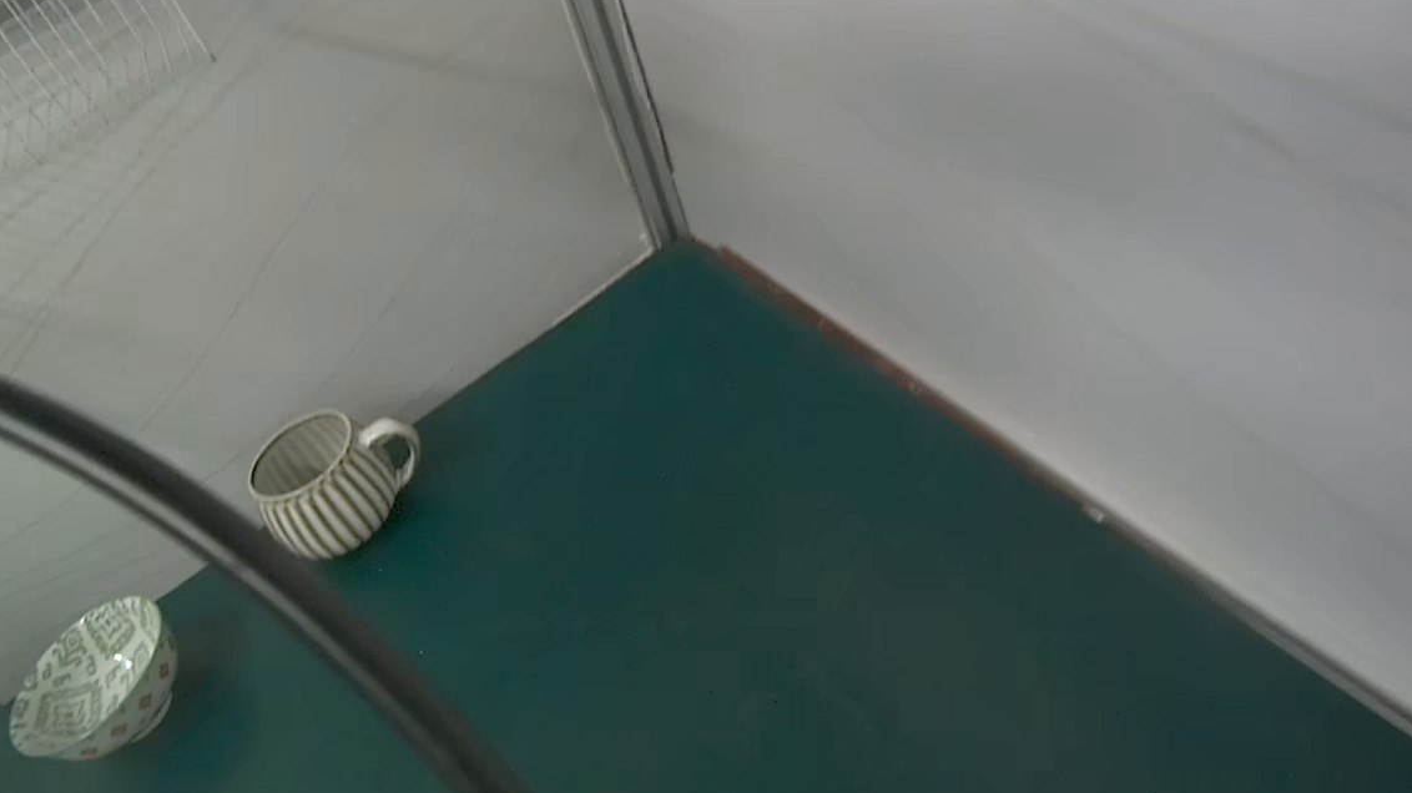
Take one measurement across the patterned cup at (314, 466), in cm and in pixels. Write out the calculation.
Physical size ≈ 11.4 cm
Edges: (271, 440), (390, 511)
Size in the image = √((390 - 271)² + (511 - 440)²) = 139 px
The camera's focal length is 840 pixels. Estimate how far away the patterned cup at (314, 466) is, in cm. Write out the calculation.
Depth = focal length · physical size / size in the image = 840 · 11.4 / 139 = 68.9 cm
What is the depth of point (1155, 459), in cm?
44.0
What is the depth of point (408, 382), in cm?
78.4
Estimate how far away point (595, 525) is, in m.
0.608
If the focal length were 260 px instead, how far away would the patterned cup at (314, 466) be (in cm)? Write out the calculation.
Depth = focal length · physical size / size in the image = 260 · 11.4 / 139 = 21.3 cm
